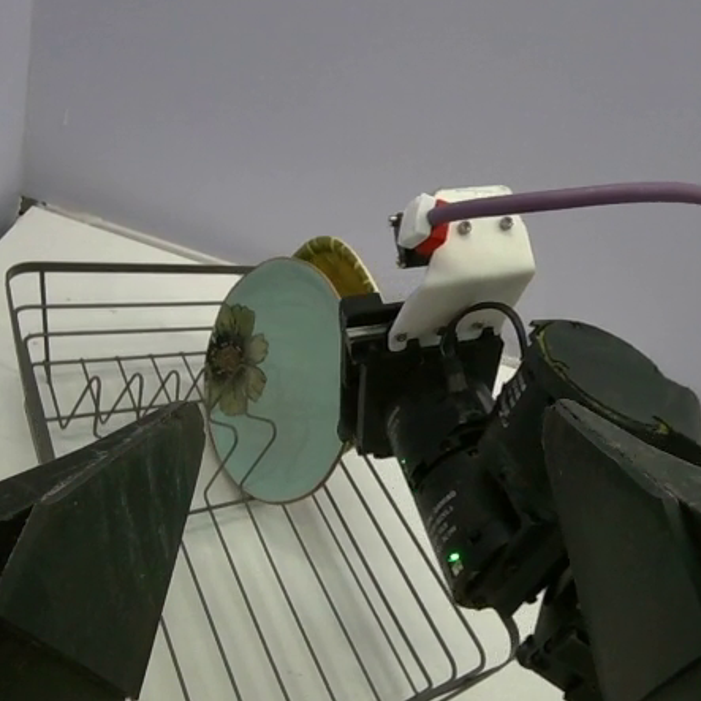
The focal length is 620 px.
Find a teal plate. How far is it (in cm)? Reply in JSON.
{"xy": [271, 388], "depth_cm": 50.7}
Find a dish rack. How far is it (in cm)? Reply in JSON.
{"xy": [309, 606], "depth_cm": 47.5}
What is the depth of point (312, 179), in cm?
72.5
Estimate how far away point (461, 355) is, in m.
0.302
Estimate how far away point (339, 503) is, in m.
0.562
